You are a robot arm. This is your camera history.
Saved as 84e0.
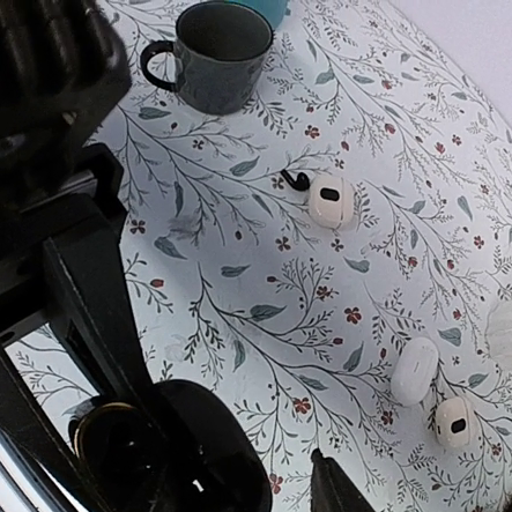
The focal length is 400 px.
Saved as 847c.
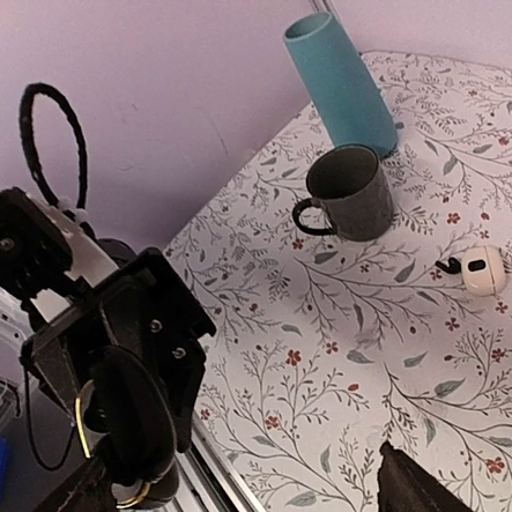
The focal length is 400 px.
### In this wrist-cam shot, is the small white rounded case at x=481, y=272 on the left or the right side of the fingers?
right

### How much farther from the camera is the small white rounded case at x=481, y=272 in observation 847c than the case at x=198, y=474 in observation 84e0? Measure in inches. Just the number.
9.6

